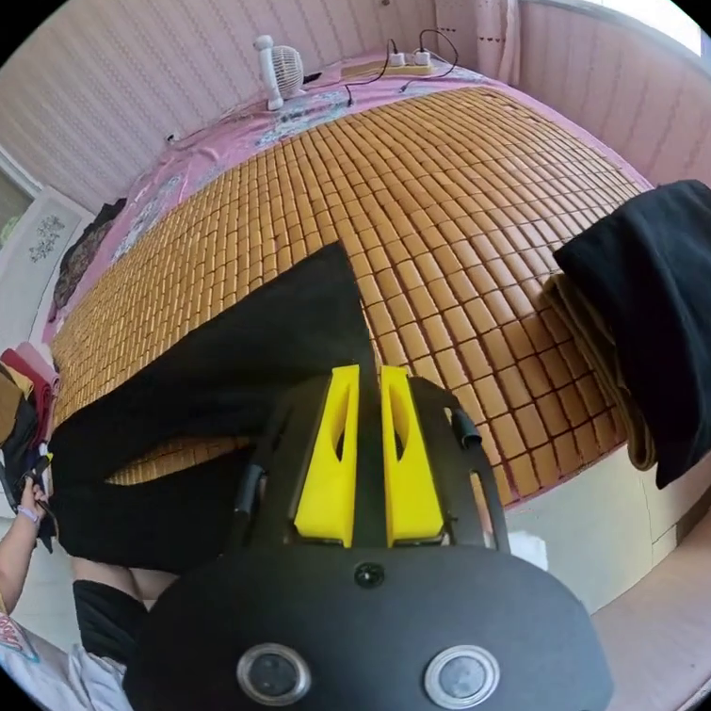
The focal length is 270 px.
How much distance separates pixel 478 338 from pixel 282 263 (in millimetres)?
248

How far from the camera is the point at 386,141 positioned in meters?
0.372

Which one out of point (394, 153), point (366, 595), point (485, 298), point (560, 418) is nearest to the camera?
point (366, 595)

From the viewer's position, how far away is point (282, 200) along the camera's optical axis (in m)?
0.383

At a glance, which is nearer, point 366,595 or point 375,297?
point 366,595

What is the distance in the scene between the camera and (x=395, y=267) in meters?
0.269

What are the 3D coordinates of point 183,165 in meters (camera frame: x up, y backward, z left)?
(0.686, -0.698, 0.629)

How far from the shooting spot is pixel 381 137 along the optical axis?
0.382 m

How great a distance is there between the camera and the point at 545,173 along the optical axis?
0.266 metres

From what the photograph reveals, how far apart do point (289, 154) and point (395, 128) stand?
0.711ft

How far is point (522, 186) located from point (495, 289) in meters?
0.187

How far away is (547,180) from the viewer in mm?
262

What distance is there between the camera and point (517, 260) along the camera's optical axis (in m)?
0.231

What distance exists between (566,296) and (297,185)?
41.4 centimetres

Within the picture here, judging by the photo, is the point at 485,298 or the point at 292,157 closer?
the point at 485,298

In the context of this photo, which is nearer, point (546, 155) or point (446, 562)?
point (446, 562)

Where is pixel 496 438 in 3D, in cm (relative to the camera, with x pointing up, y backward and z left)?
(-6.6, -18.6, -11.2)

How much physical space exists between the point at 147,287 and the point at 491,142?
677 millimetres

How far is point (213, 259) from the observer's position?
1.236 ft

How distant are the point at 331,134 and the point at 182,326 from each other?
46.7 cm

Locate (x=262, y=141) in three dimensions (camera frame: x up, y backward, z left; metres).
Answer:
(0.553, -0.536, 0.248)

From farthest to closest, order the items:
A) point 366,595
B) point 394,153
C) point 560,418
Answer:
point 394,153
point 560,418
point 366,595

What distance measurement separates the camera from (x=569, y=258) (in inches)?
5.89
